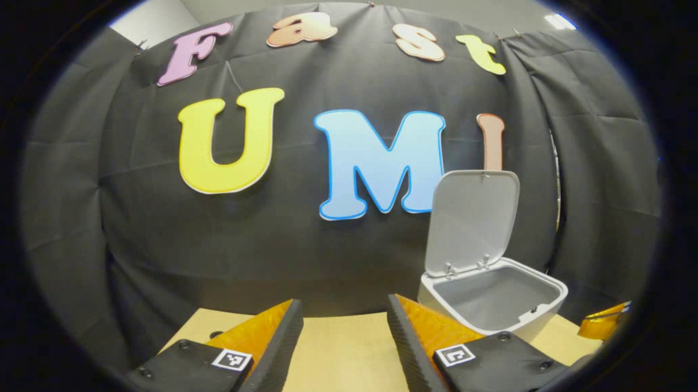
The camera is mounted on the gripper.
Prompt: please estimate depth for point column 166, row 240
A. 79.5 cm
B. 48.8 cm
Response: B

Prompt: Point column 368, row 247 to point column 195, row 240, how far?
A. 50.3 cm
B. 314.7 cm
C. 92.7 cm
D. 170.8 cm
Response: A

Prompt: Is point column 393, row 128 less than 100 cm out from the lens?
A. Yes
B. No
Response: A

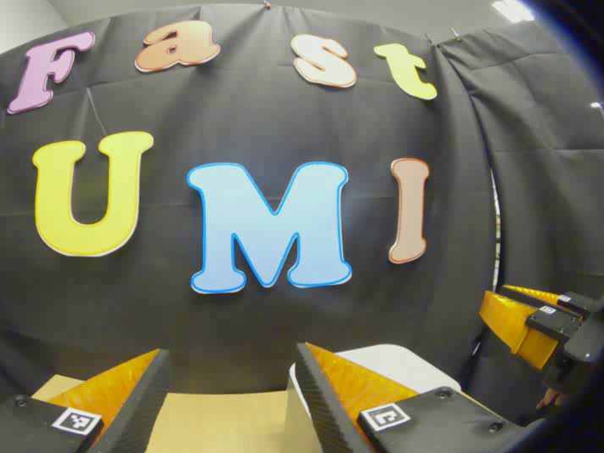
Prompt: please estimate depth for point column 124, row 81
A. 27.1 cm
B. 47.4 cm
C. 83.0 cm
Response: B

Prompt: Point column 437, row 273 to point column 321, row 378, how far?
A. 66.2 cm
B. 117.8 cm
Response: A

Prompt: Is point column 437, row 273 less than 100 cm out from the lens?
A. No
B. Yes
Response: B

